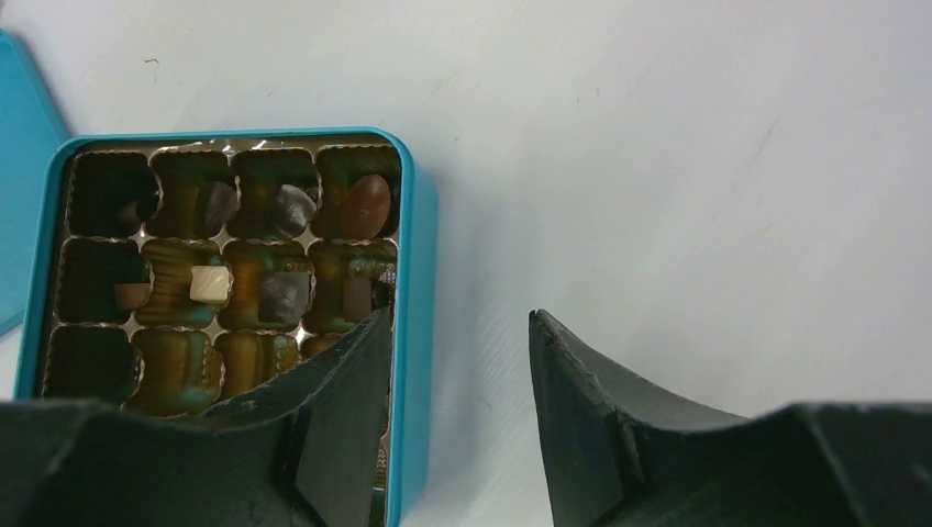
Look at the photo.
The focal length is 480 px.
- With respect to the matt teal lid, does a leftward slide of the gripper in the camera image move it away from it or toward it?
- toward it
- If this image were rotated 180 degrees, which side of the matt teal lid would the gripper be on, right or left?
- left
